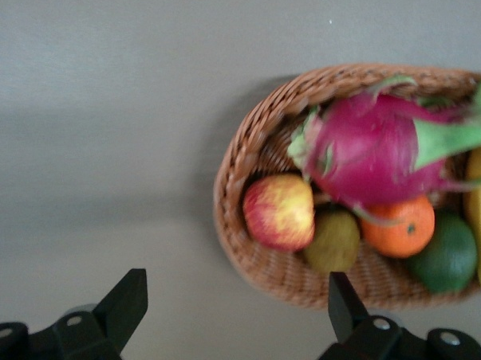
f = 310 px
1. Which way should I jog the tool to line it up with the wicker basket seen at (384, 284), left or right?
right
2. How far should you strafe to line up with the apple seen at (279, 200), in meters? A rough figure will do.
right 0.03 m
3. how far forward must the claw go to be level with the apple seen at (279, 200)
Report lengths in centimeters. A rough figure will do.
9 cm
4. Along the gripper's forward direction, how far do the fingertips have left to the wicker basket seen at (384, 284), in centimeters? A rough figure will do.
15 cm
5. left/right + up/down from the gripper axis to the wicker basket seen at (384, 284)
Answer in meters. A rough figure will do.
right 0.14 m and down 0.07 m
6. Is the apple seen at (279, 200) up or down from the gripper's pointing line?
up
